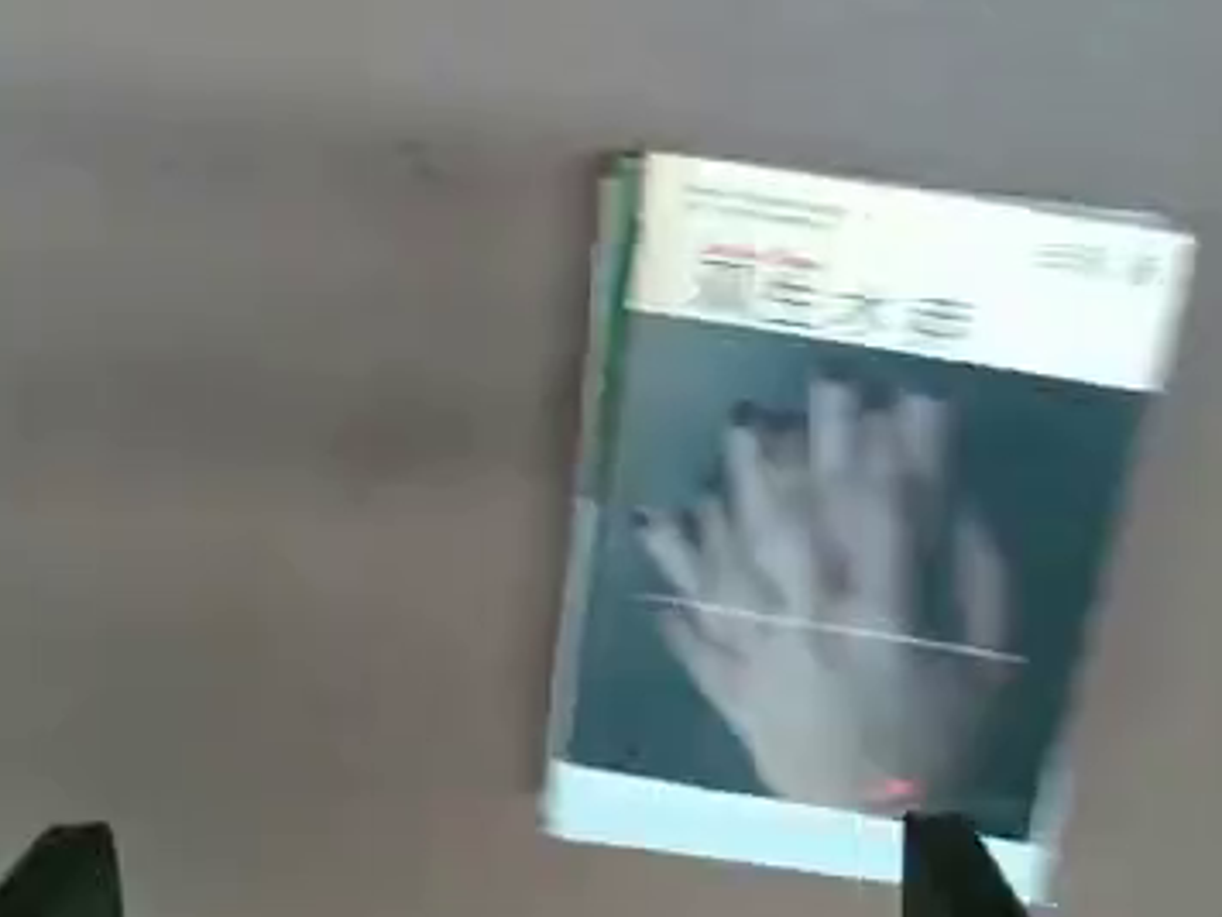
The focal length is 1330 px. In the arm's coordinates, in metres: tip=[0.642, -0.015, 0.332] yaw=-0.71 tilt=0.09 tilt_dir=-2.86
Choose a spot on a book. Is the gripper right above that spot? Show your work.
Book: at (870, 396)
Going straight down, the gripper lands at: (612, 366)
Offset right in the picture ≈ 0.082 m
Offset up in the picture ≈ -0.009 m
Picture right, in the arm's axes = (cos(yaw), sin(yaw)) = (cos(-0.71), sin(-0.71)) = (0.758, -0.652)
Picture up, in the arm's axes = (-sin(yaw), cos(yaw)) = (0.652, 0.758)
Move = offset right * picture right + offset up * picture up = 0.082 * (0.758, -0.652) + (-0.009) * (0.652, 0.758) = (0.056, -0.060) m
Target = tip + move = (0.642, -0.015) + (0.056, -0.060) = (0.698, -0.075) m
Distance to move = sqrt(0.056^2 + (-0.060)^2) = 0.082 m
Lined up (within 0.02 m)? 0.082 >= 0.02, so no
